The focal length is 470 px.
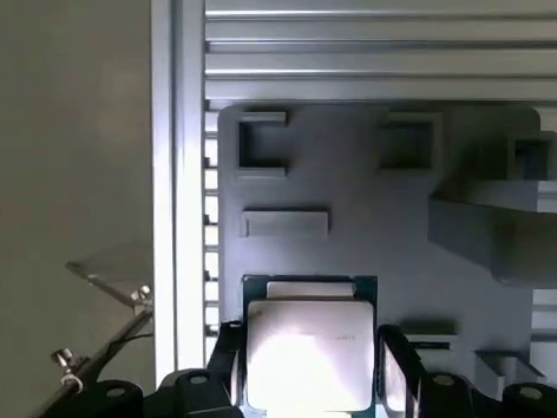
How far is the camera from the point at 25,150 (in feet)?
4.004

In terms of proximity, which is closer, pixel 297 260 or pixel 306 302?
pixel 306 302

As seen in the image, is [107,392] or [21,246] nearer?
[107,392]

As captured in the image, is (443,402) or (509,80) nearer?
(443,402)

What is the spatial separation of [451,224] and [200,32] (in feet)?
0.684

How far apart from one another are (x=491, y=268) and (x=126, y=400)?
6.11 inches

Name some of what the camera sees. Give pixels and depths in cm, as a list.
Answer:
- cpu [306, 352]: 14.0 cm

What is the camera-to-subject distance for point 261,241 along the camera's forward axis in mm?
318

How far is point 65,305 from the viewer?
1.238 m

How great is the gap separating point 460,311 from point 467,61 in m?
0.170

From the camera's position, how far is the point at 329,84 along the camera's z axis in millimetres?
317

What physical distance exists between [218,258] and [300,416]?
192 mm

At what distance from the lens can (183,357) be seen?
335mm

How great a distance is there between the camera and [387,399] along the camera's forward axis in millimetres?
129

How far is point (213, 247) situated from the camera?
0.331m

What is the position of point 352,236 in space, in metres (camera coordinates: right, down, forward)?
(0.050, 0.019, 0.317)

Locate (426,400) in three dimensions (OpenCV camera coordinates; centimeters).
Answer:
(3.0, 3.9, 9.4)

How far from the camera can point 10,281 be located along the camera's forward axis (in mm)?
1243
